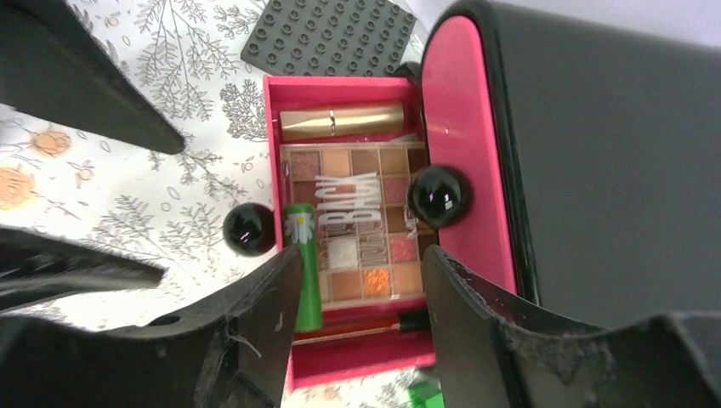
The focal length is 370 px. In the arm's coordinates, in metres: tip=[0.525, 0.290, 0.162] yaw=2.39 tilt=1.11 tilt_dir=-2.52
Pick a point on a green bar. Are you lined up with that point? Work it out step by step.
Green bar: at (298, 220)
Spot straight below the gripper: (316, 263)
Error right in the picture ~ -0.016 m
Error up in the picture ~ 0.021 m
Picture right, in the arm's axes = (cos(yaw), sin(yaw)) = (cos(2.39), sin(2.39)) = (-0.731, 0.683)
Picture up, in the arm's axes = (-sin(yaw), cos(yaw)) = (-0.683, -0.731)
Move = error right * picture right + error up * picture up = -0.016 * (-0.731, 0.683) + 0.021 * (-0.683, -0.731) = (-0.003, -0.026) m
Target = tip + move = (0.525, 0.290) + (-0.003, -0.026) = (0.522, 0.264) m
Distance to move = sqrt((-0.003)**2 + (-0.026)**2) = 0.026 m
Lined up (within 0.02 m)? 0.026 >= 0.02, so no
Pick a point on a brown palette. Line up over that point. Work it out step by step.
Brown palette: at (351, 178)
Spot straight below the gripper: (316, 263)
Error right in the picture ~ 0.019 m
Error up in the picture ~ 0.052 m
Picture right, in the arm's axes = (cos(yaw), sin(yaw)) = (cos(2.39), sin(2.39)) = (-0.731, 0.683)
Picture up, in the arm's axes = (-sin(yaw), cos(yaw)) = (-0.683, -0.731)
Move = error right * picture right + error up * picture up = 0.019 * (-0.731, 0.683) + 0.052 * (-0.683, -0.731) = (-0.049, -0.025) m
Target = tip + move = (0.525, 0.290) + (-0.049, -0.025) = (0.476, 0.265) m
Distance to move = sqrt((-0.049)**2 + (-0.025)**2) = 0.055 m
Lined up to begin with (within 0.02 m)? 0.055 >= 0.02, so no
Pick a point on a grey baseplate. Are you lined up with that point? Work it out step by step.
Grey baseplate: at (316, 37)
Spot straight below the gripper: (316, 263)
Error right in the picture ~ 0.011 m
Error up in the picture ~ 0.201 m
Picture right, in the arm's axes = (cos(yaw), sin(yaw)) = (cos(2.39), sin(2.39)) = (-0.731, 0.683)
Picture up, in the arm's axes = (-sin(yaw), cos(yaw)) = (-0.683, -0.731)
Move = error right * picture right + error up * picture up = 0.011 * (-0.731, 0.683) + 0.201 * (-0.683, -0.731) = (-0.145, -0.139) m
Target = tip + move = (0.525, 0.290) + (-0.145, -0.139) = (0.380, 0.151) m
Distance to move = sqrt((-0.145)**2 + (-0.139)**2) = 0.201 m
Lined up (within 0.02 m)? 0.201 >= 0.02, so no
